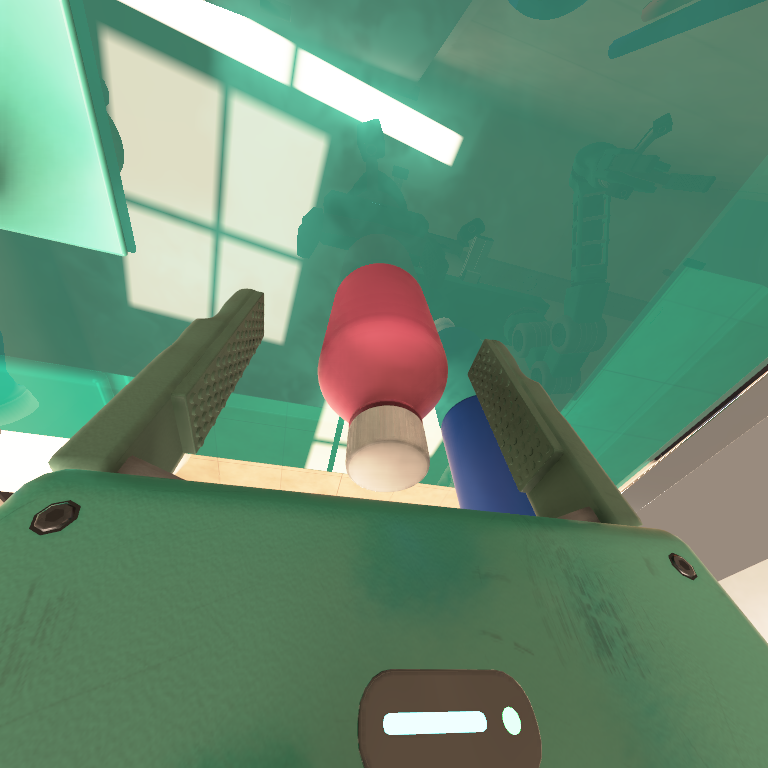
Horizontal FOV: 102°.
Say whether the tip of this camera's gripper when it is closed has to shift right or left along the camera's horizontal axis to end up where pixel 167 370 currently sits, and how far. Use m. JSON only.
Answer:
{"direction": "left", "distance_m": 0.051}

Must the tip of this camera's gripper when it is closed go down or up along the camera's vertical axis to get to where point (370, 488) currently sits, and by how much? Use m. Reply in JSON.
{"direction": "down", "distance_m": 0.059}

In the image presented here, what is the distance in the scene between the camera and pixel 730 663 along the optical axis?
0.04m

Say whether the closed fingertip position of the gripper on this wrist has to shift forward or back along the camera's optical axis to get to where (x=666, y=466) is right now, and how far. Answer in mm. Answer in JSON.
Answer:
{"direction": "forward", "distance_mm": 167}

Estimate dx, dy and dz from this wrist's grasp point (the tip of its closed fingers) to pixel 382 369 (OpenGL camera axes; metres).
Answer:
(0.003, -0.017, 0.030)

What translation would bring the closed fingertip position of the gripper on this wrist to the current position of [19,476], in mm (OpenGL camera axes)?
(-862, -242, -581)

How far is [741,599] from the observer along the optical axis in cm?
281.3

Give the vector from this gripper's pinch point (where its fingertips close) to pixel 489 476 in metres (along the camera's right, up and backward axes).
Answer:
(0.070, -0.080, -0.047)

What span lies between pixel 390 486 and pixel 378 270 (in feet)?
0.39

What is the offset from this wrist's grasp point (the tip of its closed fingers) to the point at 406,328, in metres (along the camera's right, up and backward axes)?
(0.013, 0.000, 0.023)

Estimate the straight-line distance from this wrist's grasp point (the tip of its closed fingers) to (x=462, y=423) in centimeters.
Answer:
12.2

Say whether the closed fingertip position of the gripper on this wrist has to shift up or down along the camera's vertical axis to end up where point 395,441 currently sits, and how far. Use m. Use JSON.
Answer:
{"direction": "down", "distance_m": 0.040}

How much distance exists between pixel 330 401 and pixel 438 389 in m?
0.05

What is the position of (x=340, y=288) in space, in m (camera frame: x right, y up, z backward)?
(-0.025, 0.056, -0.178)

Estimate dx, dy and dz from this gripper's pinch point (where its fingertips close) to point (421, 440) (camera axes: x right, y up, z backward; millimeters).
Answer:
(16, -40, 46)

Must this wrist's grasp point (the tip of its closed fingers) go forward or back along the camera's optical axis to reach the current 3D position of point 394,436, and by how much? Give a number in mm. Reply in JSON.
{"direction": "back", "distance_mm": 52}

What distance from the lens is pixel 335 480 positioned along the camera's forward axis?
1.81 meters

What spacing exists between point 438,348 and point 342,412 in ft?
0.16

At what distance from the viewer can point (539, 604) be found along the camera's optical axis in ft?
0.14

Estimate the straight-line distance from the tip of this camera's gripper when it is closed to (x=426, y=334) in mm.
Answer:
29
